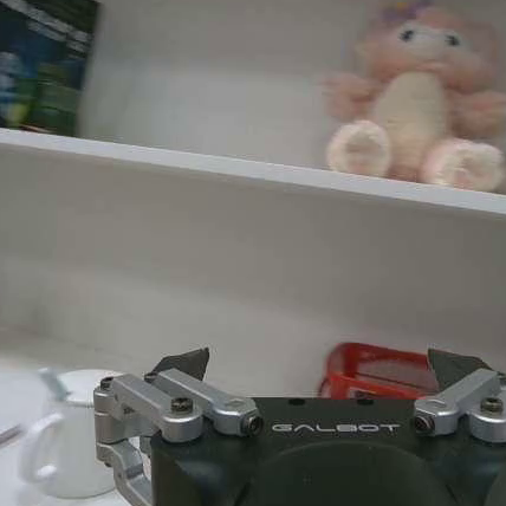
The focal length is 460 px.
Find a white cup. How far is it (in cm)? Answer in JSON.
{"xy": [59, 464], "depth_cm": 42.7}
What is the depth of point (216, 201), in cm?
76.8
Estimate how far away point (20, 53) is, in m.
0.699
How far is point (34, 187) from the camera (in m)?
0.851
